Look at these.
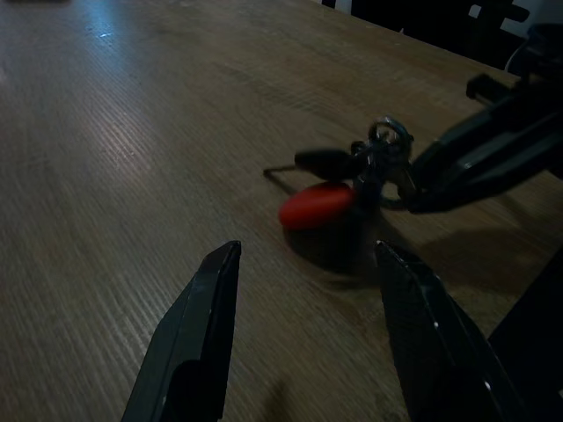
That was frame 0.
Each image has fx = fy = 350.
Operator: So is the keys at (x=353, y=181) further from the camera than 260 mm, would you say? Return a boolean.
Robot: False
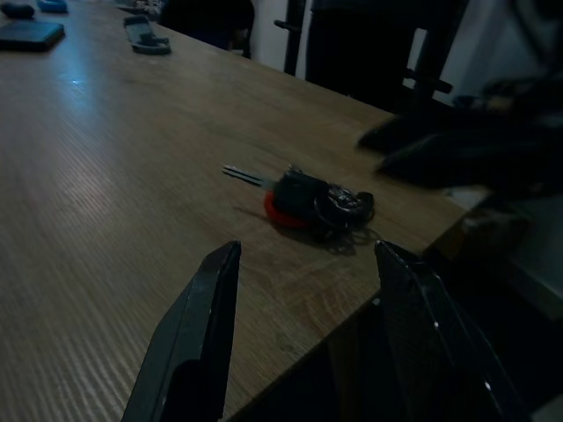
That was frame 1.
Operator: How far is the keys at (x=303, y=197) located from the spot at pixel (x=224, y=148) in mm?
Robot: ~134 mm.
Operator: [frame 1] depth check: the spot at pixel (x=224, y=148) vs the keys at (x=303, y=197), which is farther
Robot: The spot at pixel (x=224, y=148).
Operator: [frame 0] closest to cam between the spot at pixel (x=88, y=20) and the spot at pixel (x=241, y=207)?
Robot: The spot at pixel (x=241, y=207).
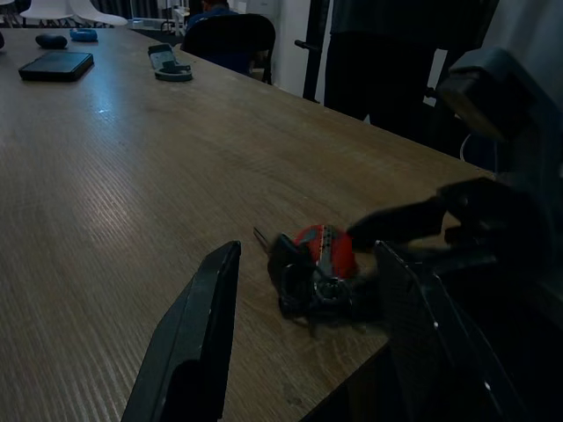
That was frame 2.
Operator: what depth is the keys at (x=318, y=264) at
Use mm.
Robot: ~222 mm.
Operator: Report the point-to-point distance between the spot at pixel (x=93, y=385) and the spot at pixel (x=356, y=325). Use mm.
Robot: ~142 mm.
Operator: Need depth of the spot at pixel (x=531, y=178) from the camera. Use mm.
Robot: ~194 mm.
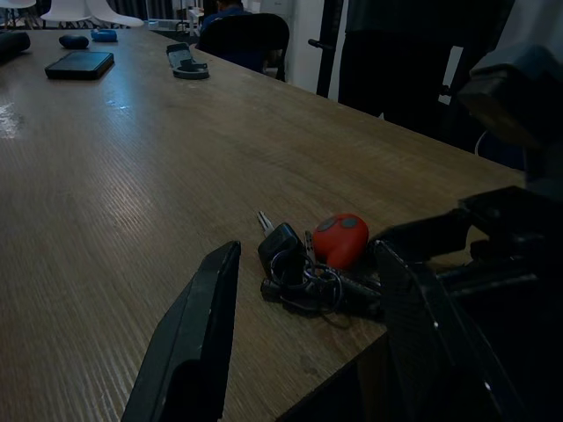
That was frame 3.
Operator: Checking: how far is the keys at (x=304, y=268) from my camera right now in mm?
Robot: ~222 mm.
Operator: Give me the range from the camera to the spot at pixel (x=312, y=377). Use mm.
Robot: ~173 mm.
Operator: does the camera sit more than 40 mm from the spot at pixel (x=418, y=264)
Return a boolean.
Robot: True
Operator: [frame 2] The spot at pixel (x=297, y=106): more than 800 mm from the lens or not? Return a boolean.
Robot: False
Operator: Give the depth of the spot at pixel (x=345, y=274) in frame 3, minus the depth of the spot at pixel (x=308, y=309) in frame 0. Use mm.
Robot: 55 mm.
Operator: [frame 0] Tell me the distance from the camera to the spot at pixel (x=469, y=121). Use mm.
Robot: ~168 mm.
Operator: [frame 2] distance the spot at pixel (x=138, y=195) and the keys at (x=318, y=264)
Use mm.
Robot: ~172 mm.
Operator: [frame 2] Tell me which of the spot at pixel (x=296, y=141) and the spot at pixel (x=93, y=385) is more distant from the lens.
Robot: The spot at pixel (x=296, y=141).
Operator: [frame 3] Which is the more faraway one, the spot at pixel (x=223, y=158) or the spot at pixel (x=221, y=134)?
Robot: The spot at pixel (x=221, y=134).
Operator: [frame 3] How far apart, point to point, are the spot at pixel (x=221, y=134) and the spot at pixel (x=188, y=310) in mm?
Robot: ~379 mm.
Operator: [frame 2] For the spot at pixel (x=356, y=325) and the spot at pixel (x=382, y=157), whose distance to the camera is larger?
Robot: The spot at pixel (x=382, y=157).
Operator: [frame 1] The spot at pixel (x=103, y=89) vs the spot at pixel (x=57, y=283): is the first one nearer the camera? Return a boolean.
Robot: False
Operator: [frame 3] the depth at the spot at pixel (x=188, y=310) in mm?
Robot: ~77 mm.
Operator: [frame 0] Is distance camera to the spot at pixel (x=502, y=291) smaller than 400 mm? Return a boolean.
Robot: True
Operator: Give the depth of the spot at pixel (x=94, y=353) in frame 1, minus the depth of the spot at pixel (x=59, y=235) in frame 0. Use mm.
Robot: -27 mm.
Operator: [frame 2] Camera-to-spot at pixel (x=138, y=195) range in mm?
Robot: ~299 mm.
